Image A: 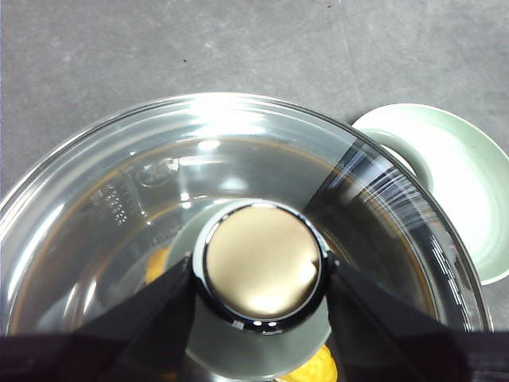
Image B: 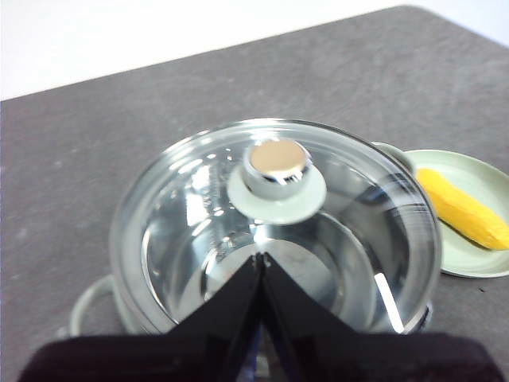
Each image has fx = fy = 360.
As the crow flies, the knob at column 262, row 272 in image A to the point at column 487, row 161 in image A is 38.4 cm.
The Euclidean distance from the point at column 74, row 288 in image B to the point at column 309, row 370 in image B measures 39.7 cm.
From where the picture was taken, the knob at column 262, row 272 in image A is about 10.7 cm away.
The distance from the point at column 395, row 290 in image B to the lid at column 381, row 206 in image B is 8.3 cm.
